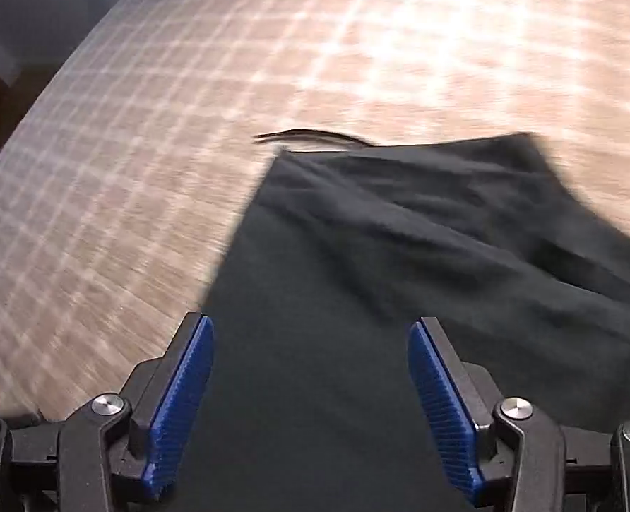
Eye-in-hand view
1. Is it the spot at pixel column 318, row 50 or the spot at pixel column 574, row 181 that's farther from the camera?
the spot at pixel column 318, row 50
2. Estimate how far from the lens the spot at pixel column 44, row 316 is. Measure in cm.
29.7 centimeters
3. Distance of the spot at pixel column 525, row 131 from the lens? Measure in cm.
24.2 centimeters
